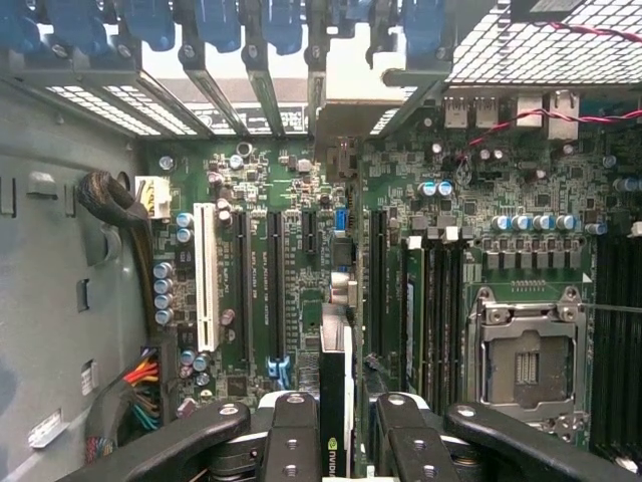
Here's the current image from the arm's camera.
Operator: What's nearer the camera in this picture, the motherboard at pixel 302,192 or pixel 77,372?
A: the motherboard at pixel 302,192
B: pixel 77,372
Robot: B
Operator: From the camera, how far is pixel 196,175?
A: 3.6 centimetres
B: 6.8 centimetres
C: 23.5 centimetres
D: 12.6 centimetres
Robot: C
Operator: Which is nearer to us in this shot, pixel 106,262 or pixel 547,303?
A: pixel 547,303
B: pixel 106,262
Robot: B
Operator: camera to pixel 582,16 distance pls
A: 9.4 centimetres
B: 13.2 centimetres
Robot: B
Operator: Estimate the camera's range to pixel 520,388.
A: 35.6 centimetres
B: 24.6 centimetres
Robot: B
Operator: Tell me the distance between the camera and pixel 383,341.
A: 24.0 centimetres
B: 80.5 centimetres
C: 13.1 centimetres
D: 44.0 centimetres
Robot: A
